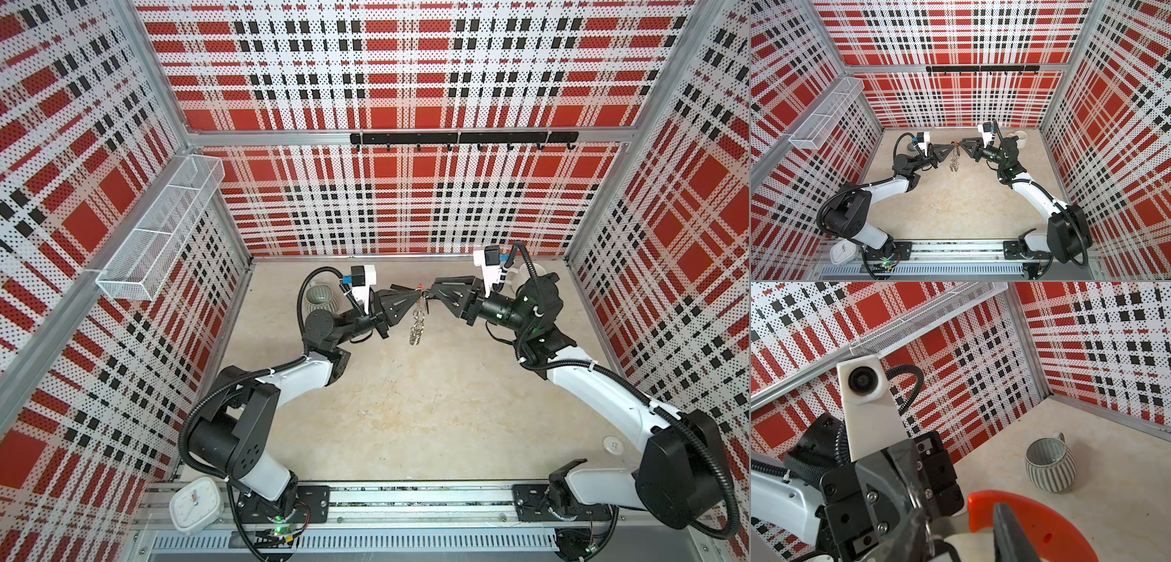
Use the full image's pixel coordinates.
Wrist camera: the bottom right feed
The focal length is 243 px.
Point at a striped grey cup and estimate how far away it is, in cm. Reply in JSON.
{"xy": [1051, 466], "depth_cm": 47.6}
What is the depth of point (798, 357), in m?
0.622
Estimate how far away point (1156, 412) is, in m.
0.575
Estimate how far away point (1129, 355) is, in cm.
55.4
